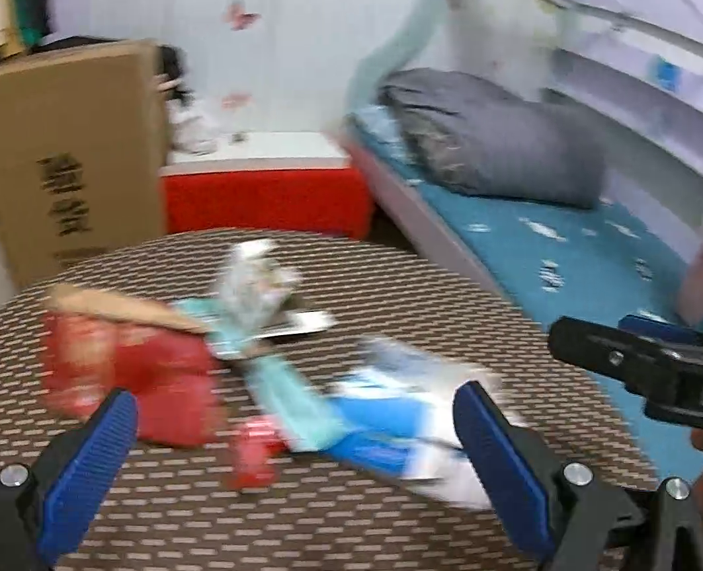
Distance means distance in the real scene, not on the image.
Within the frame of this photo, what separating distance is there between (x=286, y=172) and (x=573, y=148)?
3.646ft

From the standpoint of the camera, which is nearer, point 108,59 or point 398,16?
point 108,59

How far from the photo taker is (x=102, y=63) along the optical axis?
0.632 m

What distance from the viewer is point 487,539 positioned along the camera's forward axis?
0.199 meters

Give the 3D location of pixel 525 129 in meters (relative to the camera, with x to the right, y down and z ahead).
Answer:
(0.644, -0.548, 1.300)

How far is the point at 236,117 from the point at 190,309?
4.767 feet

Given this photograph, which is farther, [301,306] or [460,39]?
[460,39]

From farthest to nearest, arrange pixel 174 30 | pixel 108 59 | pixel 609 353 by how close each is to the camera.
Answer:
pixel 174 30 > pixel 108 59 > pixel 609 353

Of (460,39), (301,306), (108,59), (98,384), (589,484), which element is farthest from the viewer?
(460,39)

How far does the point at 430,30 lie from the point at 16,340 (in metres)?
1.845

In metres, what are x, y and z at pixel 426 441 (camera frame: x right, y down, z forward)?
(0.045, 0.089, 0.221)

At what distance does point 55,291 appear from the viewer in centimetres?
19.7

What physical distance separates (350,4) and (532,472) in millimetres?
1731

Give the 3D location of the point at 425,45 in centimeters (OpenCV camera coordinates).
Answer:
(36.5, -105.6, 157.2)

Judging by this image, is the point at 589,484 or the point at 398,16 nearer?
the point at 589,484

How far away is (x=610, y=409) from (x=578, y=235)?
46.09 inches

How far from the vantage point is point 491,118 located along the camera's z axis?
129.5 centimetres

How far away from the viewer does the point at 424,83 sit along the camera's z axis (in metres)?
1.477

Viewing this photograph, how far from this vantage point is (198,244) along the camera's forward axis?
1.203ft

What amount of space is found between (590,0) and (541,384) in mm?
2252

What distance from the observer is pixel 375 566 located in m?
0.180

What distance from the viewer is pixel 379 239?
1767 mm

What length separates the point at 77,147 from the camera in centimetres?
72.6
